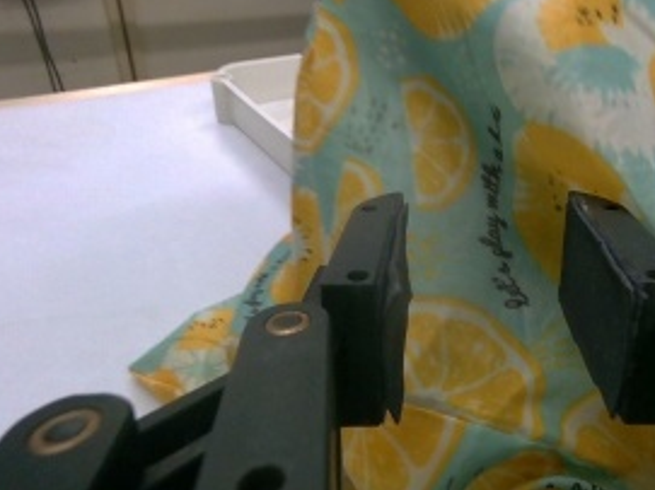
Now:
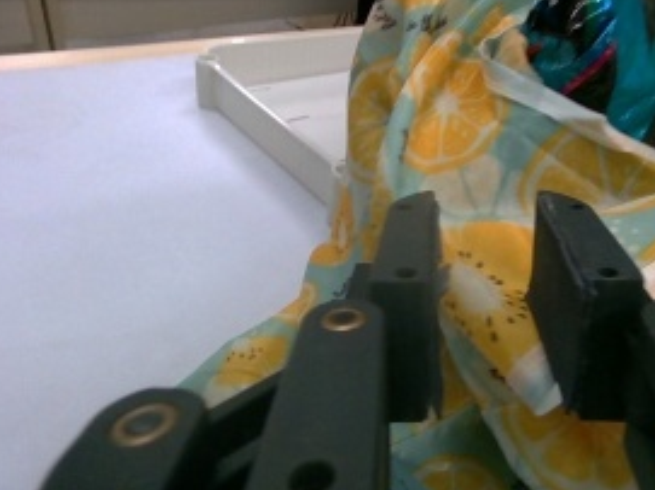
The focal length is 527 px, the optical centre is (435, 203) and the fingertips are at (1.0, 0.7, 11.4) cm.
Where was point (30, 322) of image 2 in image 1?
[33, 301]
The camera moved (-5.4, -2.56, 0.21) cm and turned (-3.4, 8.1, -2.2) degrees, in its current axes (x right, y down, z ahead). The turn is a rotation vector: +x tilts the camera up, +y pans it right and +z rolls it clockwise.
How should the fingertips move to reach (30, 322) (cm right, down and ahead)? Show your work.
Same point in image 1: (33, 301)
Lens distortion: small
With the camera's turn undone = (33, 301) rotated by (3.4, -8.1, 2.2) degrees = (-99, 261)
Shift in x = -99 − 30 = -129 px
Pixels from centre = -99 − 435 = -534 px
Depth = (focal length × move right − pixels from centre × move ahead) ÷ shift = (527 × (-5.4) − (-534) × 0.21) ÷ (-129) = (-2845.8 − (-112.14)) ÷ (-129) = -2733.66 ÷ (-129) = 21.2 cm
Right of the camera ≈ -16.5 cm
Down from the camera ≈ 4.9 cm
Offset = (right, down, depth) − fingertips = (-16.5, 4.9, 21.2) − (1.0, 0.7, 11.4) = (-17.5, 4.2, 9.8) cm
Would closing now pinch that exact spot? no
